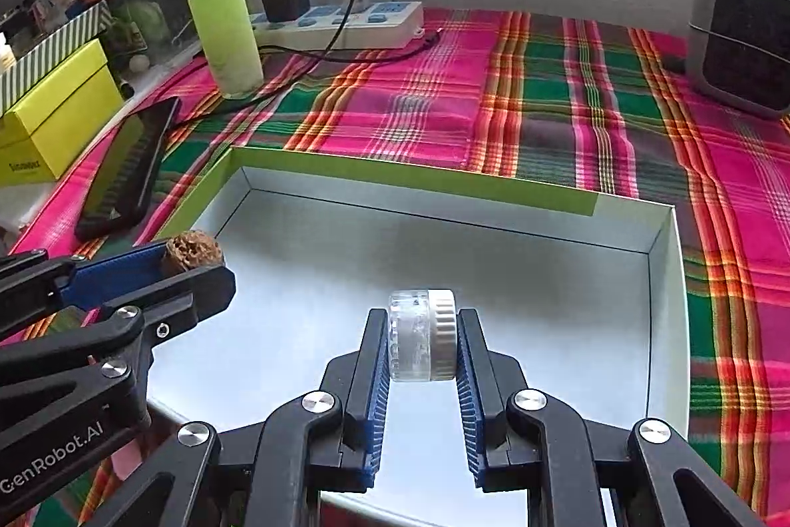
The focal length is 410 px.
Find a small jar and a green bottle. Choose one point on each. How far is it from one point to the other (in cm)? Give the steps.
Small jar: at (422, 336), depth ≈ 10.8 cm
Green bottle: at (221, 20), depth ≈ 28.8 cm
Offset in the image plane ≈ 25.9 cm
Depth offset = 28.8 − 10.8 = 18.0 cm
Total distance = √(offset in the image plane² + depth offset²) = √(25.9² + 18.0²) = 31.5 cm
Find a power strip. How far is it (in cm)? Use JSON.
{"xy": [354, 26], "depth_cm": 36.3}
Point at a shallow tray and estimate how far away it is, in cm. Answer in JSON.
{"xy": [664, 306], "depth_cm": 14.7}
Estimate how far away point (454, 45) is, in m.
0.362
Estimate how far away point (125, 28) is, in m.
0.430
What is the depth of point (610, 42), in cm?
35.6
